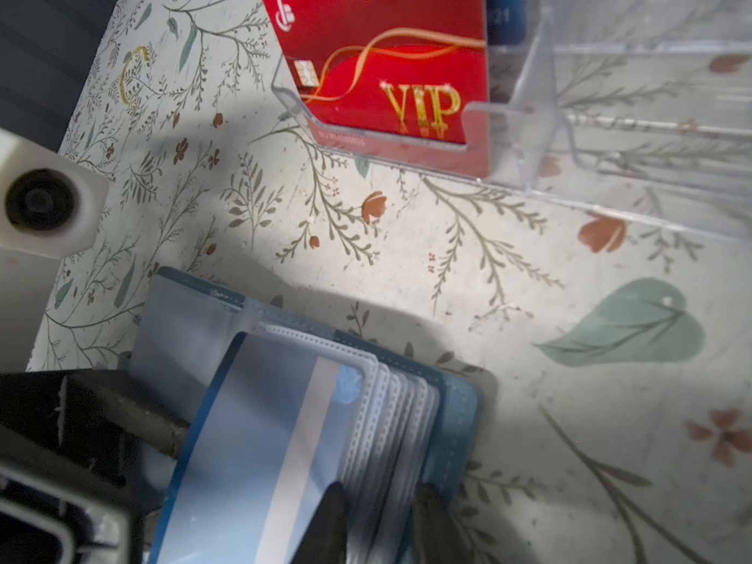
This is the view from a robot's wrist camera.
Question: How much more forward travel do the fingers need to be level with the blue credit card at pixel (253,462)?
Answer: 0.012 meters

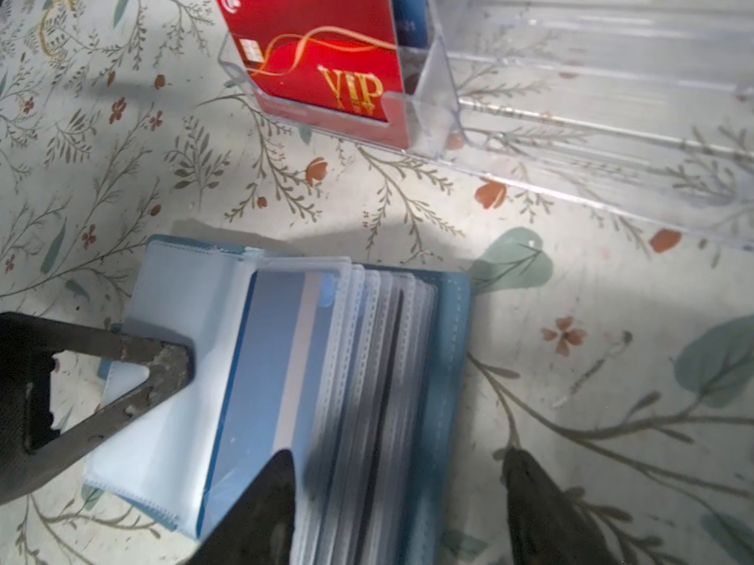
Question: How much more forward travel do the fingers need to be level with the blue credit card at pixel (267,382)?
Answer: 0.031 meters

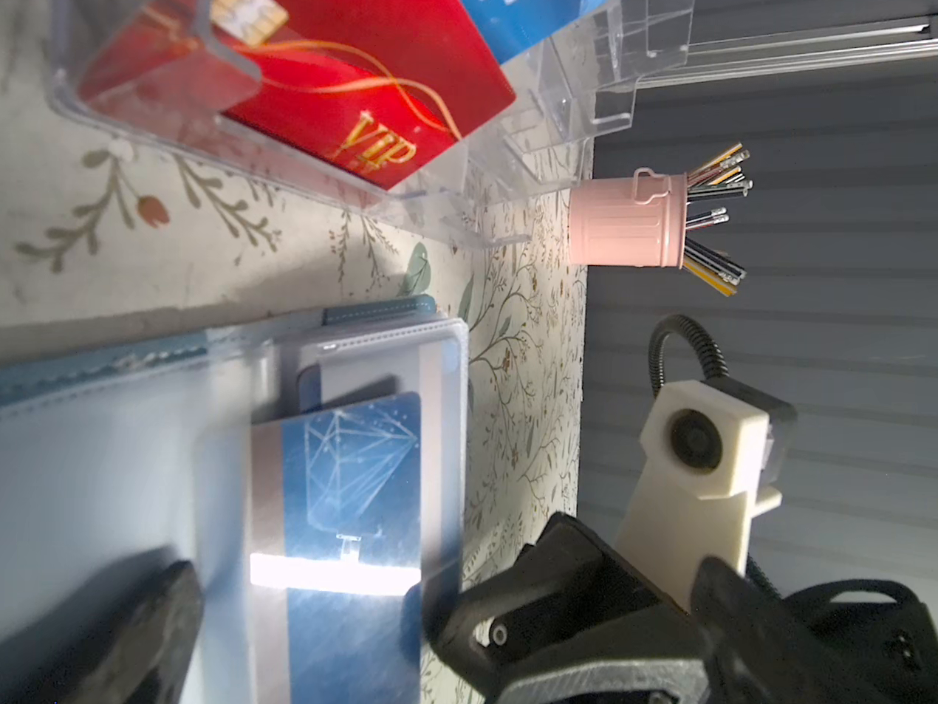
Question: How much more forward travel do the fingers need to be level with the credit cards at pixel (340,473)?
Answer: 0.027 meters

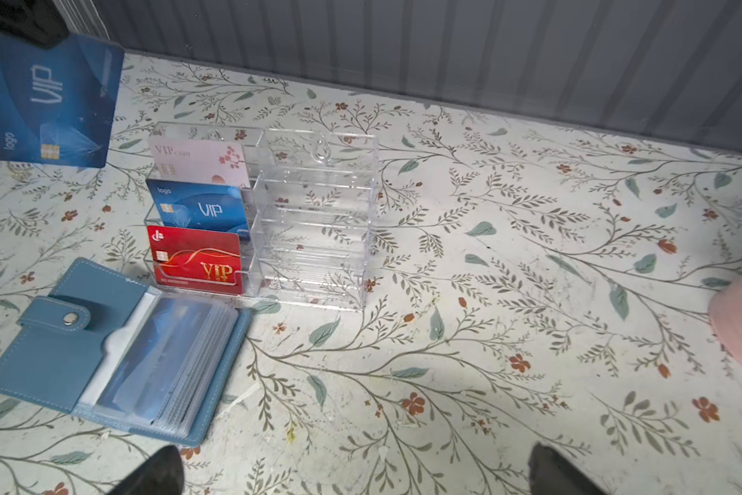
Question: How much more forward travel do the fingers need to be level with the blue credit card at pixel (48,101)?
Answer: 0.137 meters

